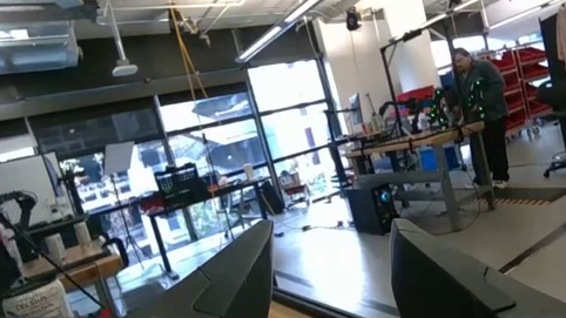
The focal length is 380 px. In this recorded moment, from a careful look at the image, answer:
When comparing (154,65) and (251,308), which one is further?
(154,65)

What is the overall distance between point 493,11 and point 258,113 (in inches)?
123.50

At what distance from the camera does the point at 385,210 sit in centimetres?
354.2

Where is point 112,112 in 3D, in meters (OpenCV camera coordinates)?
(-1.990, -0.543, 4.591)

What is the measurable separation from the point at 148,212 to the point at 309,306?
12.904ft

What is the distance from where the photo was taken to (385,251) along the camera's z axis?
287.7 cm

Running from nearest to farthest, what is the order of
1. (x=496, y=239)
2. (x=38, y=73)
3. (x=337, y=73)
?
1. (x=496, y=239)
2. (x=38, y=73)
3. (x=337, y=73)

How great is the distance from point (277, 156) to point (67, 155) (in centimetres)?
246.5

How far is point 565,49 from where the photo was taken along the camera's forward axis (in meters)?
3.355

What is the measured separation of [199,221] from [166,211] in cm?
45.0

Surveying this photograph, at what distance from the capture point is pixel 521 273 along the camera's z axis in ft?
6.548

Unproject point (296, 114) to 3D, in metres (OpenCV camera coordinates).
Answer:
(0.190, -0.602, 5.246)

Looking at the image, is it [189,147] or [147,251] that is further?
[189,147]

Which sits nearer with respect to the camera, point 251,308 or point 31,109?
point 251,308

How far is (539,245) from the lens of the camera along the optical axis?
2.262 m

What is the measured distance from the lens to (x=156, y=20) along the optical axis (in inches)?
172.46

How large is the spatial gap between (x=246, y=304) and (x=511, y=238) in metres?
2.909

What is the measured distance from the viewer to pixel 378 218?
3.483m

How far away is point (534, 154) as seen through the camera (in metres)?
4.519

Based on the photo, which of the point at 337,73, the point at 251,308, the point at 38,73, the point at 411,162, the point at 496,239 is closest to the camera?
the point at 251,308

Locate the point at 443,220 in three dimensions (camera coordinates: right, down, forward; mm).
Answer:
(1400, 533, 3243)

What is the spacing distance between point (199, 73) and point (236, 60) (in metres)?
0.528

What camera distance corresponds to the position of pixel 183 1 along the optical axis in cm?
408.2
